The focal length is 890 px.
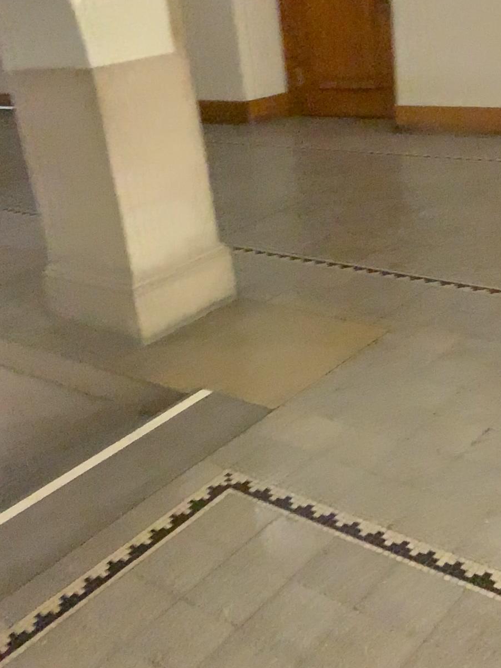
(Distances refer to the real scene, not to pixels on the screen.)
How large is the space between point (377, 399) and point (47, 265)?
5.92 ft

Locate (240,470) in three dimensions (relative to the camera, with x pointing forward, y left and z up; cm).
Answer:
(282, 3, -43)

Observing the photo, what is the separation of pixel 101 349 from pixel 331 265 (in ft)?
4.06

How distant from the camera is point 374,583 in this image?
226 cm

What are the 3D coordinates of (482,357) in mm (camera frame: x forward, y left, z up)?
(3277, -866, -89)

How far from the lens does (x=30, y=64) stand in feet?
11.7

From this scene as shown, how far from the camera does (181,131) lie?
12.5 feet

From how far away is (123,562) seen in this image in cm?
248

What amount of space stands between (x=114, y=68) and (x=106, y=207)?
0.55 metres

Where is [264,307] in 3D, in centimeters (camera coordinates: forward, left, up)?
(401, -7, 12)

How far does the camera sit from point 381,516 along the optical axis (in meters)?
2.51

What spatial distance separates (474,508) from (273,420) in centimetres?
83

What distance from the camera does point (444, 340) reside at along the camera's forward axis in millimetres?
3447

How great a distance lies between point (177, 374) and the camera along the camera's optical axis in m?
3.53

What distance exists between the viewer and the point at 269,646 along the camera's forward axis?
6.93ft

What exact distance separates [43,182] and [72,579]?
1982 millimetres

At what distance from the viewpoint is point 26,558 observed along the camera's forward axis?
254 centimetres
